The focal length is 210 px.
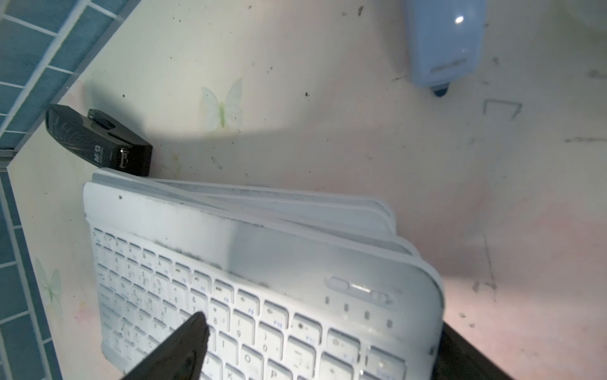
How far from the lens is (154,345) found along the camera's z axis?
0.154 m

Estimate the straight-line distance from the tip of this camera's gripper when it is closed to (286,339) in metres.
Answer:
0.017

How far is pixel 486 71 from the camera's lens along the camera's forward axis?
0.306ft

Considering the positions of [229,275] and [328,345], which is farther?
[229,275]

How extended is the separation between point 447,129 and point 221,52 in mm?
154

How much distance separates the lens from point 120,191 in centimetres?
15.1

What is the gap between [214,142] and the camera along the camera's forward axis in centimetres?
16.6

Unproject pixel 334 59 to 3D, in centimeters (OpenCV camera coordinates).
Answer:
(1.6, -7.2, 12.1)

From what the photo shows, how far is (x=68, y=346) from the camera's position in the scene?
0.360 metres

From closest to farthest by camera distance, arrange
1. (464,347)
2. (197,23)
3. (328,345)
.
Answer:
(464,347), (328,345), (197,23)

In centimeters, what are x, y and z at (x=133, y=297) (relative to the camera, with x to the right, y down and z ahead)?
(-13.0, 7.1, 16.1)

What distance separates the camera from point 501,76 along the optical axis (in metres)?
0.091

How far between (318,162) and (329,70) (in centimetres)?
4.9

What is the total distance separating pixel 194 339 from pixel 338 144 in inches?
4.32

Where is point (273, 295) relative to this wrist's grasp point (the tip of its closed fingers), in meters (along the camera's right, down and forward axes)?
(-0.016, -0.006, 0.007)

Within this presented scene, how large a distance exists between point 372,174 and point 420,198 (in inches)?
1.03

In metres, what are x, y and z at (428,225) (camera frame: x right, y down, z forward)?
(0.062, 0.014, 0.109)

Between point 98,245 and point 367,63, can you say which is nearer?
point 367,63

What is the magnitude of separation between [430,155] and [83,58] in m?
0.363

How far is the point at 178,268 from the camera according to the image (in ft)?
0.434

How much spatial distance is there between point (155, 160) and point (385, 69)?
207mm

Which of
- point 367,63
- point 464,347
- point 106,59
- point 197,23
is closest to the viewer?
point 464,347

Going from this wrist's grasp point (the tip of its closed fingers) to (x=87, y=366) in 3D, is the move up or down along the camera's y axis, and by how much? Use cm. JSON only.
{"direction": "down", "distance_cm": 19.5}

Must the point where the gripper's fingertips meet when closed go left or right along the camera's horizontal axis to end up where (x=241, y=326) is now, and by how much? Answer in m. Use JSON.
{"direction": "left", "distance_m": 0.035}

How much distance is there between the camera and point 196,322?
8.6 cm

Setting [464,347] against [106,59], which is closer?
[464,347]

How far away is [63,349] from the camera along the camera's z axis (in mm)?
372
